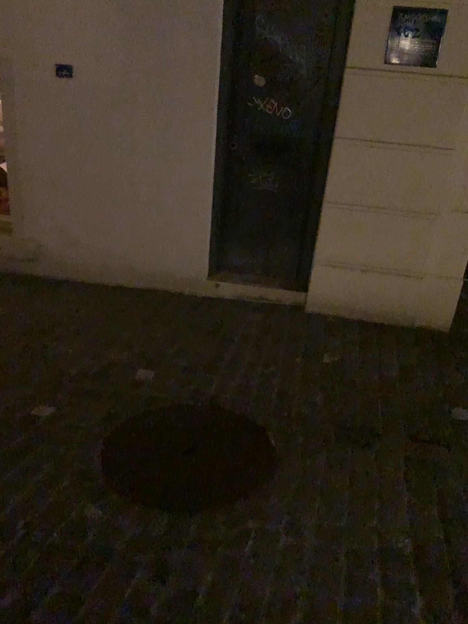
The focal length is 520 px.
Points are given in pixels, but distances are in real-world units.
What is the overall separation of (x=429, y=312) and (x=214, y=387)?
160cm

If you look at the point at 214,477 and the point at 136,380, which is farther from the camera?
the point at 136,380

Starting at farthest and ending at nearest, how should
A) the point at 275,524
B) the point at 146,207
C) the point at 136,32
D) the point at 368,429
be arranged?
1. the point at 146,207
2. the point at 136,32
3. the point at 368,429
4. the point at 275,524

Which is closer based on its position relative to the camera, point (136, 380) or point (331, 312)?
point (136, 380)

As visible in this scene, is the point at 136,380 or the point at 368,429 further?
the point at 136,380

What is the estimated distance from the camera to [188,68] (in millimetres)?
3104

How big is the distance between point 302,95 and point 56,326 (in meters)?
2.08

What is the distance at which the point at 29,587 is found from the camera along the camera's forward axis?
4.83 ft

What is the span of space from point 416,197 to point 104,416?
2.16 meters

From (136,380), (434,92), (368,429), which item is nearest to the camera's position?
(368,429)

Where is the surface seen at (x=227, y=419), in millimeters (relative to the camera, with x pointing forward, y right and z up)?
(2367, -29, -519)

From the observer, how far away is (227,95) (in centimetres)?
332

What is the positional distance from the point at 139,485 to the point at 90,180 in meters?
2.26

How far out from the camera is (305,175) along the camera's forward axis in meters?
3.43

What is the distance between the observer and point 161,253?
359 cm

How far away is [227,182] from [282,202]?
404 millimetres

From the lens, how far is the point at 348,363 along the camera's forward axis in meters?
2.88

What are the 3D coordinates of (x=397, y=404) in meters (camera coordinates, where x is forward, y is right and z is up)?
(2.55, 0.80, -0.49)

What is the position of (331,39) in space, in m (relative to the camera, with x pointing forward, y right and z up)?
(3.15, 0.60, 1.61)

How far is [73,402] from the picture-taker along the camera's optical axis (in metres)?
2.40

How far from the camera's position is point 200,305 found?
3447 millimetres

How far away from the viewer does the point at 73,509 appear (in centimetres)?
175

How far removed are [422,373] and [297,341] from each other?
2.32ft
